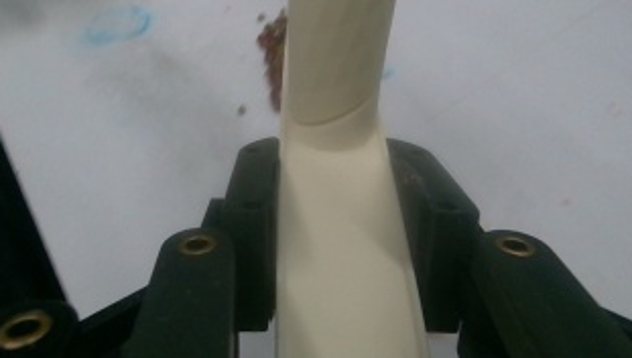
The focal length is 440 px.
How long would a straight line from the spot at (31, 66) to the spot at (21, 265) be, in m?
0.144 m
Any idea how far the spot at (226, 72) is from the spot at (370, 222), in m?
0.235 m
What depth would a depth sensor at the camera report for the spot at (389, 76), in m?
0.292 m
In this picture, how far from the camera is the spot at (370, 222), in m?
0.089 m
Estimate the real-world distance between the spot at (135, 210) and the spot at (250, 302). Report lengths in m.
0.182 m
Is the spot at (31, 66) more than 0.6 m from where the picture was taken? (yes/no)
No
Guess how far the spot at (135, 210) is from the lens. Report lengths in m.
0.239 m
What's the distance to the spot at (226, 72) from the camera position, in m?
0.297 m
